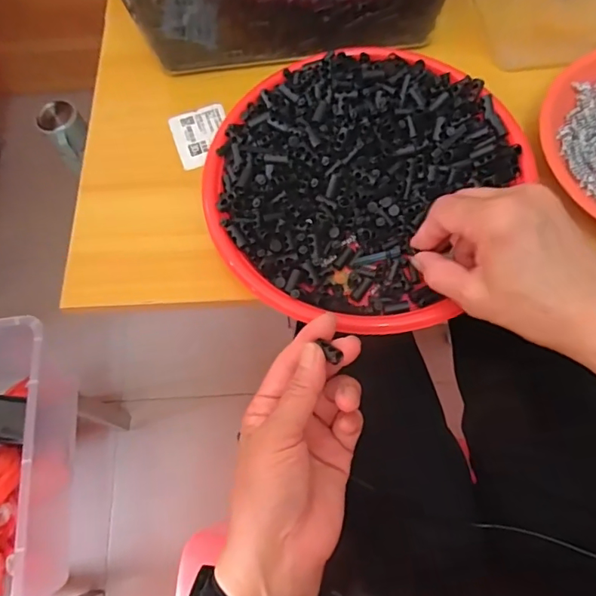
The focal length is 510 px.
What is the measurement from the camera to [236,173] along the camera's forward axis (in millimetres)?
384

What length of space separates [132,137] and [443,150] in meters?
0.28

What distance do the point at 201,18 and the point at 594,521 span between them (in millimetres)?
493

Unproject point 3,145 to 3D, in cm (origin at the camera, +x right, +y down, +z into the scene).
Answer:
(-64.6, -33.5, 111.6)

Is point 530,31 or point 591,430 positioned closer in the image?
point 591,430

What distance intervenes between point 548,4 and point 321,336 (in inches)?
15.99

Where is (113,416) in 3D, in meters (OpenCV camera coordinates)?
(-0.306, 0.196, 0.844)

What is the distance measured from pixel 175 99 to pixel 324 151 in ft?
0.64

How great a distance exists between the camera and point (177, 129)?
0.44 meters

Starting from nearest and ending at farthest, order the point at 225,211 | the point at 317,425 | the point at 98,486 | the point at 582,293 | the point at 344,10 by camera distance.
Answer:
the point at 582,293, the point at 317,425, the point at 225,211, the point at 344,10, the point at 98,486

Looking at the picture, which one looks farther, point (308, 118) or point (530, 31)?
point (530, 31)

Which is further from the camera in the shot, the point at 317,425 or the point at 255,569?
the point at 317,425

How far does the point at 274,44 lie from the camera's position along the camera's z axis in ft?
1.45

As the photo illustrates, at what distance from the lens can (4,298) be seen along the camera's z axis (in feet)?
3.30

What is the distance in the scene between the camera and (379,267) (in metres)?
0.37

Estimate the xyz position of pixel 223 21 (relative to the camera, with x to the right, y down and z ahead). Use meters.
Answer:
(-0.061, -0.226, 0.417)

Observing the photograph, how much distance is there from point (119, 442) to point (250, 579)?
62.6 cm

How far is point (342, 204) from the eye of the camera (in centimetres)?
37.6

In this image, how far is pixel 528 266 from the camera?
10.45 inches

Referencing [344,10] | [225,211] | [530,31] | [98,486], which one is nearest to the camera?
[225,211]

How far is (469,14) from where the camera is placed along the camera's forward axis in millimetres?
471

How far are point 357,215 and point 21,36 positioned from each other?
1052 mm

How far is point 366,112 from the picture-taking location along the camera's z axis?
0.39 meters
